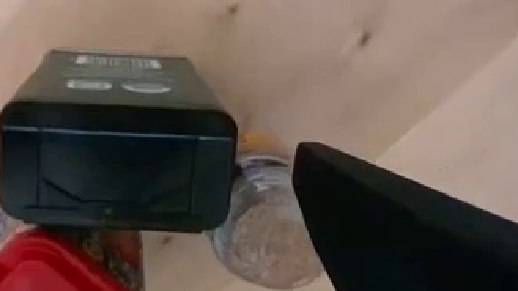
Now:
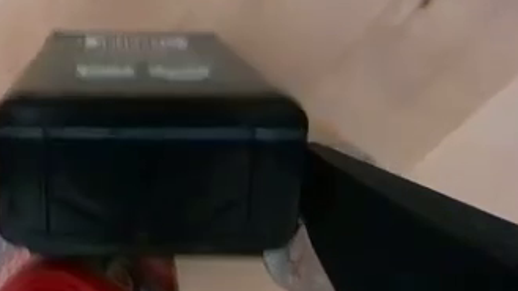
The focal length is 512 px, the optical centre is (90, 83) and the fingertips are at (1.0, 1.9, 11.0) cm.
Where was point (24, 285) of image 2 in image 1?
[17, 248]
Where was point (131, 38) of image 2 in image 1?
[114, 59]
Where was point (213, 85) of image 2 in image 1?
[171, 99]
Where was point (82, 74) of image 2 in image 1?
[70, 86]
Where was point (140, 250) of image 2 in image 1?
[108, 224]
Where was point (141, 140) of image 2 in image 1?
[112, 139]
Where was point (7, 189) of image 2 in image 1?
[8, 172]
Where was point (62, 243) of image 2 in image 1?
[48, 215]
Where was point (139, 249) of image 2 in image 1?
[107, 222]
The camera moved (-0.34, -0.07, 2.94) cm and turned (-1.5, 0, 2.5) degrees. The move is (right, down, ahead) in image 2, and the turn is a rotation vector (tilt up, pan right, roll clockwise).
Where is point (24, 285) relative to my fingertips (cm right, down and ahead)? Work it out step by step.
Match in image 1: (17, 248)
Lens distortion: small
Corrected for the turn = (17, 248) rotated by (1.5, 0, -2.5) degrees = (25, 236)
Disparity in y = 236 - 285 = -49 px
Pixels from centre = 236 - 83 = 153 px
Depth = (focal length · move down - pixels from centre · move ahead) / disparity = (512 · (-0.07) - 153 · 2.94) / (-49) = (-35.84 - 449.82) / (-49) = -485.66 / (-49) = 9.9 cm
Right of the camera = (x - centre x) · depth / focal length = (24 - 90) · 9.9 / 512 = -1.3 cm
Down from the camera = (y - centre y) · depth / focal length = (285 - 83) · 9.9 / 512 = 3.9 cm
From the fingertips = (right, down, depth) - fingertips = (-1.3, 3.9, 9.9) - (1.0, 1.9, 11.0) = (-2.3, 2.0, -1.1) cm
Between the fingers? maybe
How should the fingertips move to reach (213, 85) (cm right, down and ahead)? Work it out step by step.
Match in image 1: (171, 99)
Lens distortion: small
Corrected for the turn = (171, 99) rotated by (1.5, 0, -2.5) degrees = (171, 82)
Disparity in x = 171 - 213 = -42 px
Pixels from centre = 171 - 90 = 81 px
Depth = (focal length · move right - pixels from centre · move ahead) / disparity = (512 · (-0.34) - 81 · 2.94) / (-42) = (-174.08 - 238.14) / (-42) = -412.22 / (-42) = 9.8 cm
Right of the camera = (x - centre x) · depth / focal length = (213 - 90) · 9.8 / 512 = 2.4 cm
Down from the camera = (y - centre y) · depth / focal length = (85 - 83) · 9.8 / 512 = 0.0 cm
From the fingertips = (right, down, depth) - fingertips = (2.4, 0.0, 9.8) - (1.0, 1.9, 11.0) = (1.4, -1.9, -1.2) cm
Between the fingers? no
